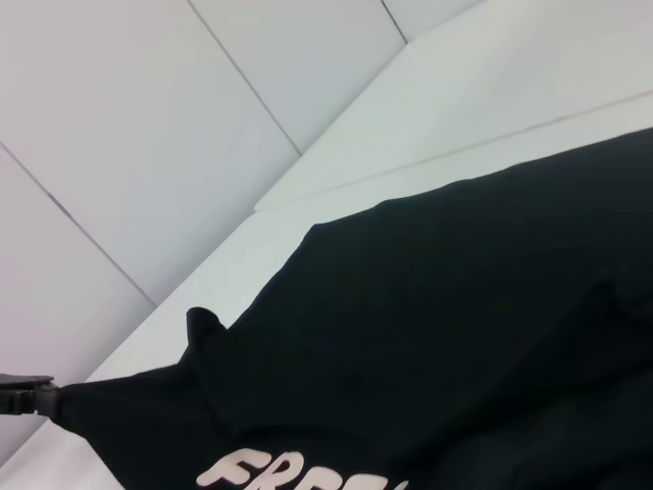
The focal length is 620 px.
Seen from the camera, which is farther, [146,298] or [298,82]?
[298,82]

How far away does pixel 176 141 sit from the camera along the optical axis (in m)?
1.050

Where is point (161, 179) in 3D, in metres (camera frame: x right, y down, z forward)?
(-0.285, -0.113, 1.034)

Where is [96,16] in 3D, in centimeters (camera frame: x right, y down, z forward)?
(-36.8, -36.0, 97.5)

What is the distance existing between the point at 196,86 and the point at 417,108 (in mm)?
395

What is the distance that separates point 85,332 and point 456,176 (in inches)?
24.74

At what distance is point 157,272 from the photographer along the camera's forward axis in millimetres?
1027

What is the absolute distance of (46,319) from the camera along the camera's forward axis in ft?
3.041

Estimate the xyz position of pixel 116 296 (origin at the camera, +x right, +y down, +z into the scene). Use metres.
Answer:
(-0.343, 0.078, 0.988)

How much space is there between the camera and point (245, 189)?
1.125m

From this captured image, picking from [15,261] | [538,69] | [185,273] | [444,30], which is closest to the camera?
[538,69]

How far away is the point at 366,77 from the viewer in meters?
1.299

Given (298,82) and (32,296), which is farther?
(298,82)

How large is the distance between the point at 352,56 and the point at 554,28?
52.1 centimetres

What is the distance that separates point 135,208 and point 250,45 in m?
0.375

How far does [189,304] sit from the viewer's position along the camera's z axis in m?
0.875

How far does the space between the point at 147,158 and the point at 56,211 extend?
0.546 feet

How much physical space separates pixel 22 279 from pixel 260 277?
14.93 inches

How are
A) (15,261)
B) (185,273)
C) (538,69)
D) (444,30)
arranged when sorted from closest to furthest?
(538,69) → (15,261) → (185,273) → (444,30)

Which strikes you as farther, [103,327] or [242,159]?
[242,159]

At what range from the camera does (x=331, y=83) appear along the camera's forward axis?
49.03 inches

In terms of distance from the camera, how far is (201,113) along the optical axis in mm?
1079

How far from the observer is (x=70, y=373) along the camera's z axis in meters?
0.934
